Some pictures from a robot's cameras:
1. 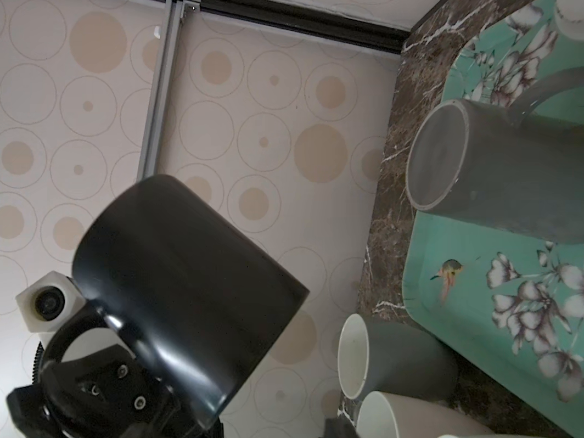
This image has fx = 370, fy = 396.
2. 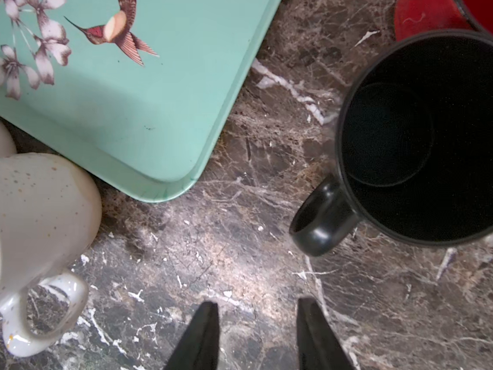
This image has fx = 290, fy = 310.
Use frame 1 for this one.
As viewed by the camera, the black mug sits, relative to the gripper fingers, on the left.
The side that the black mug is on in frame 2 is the right.
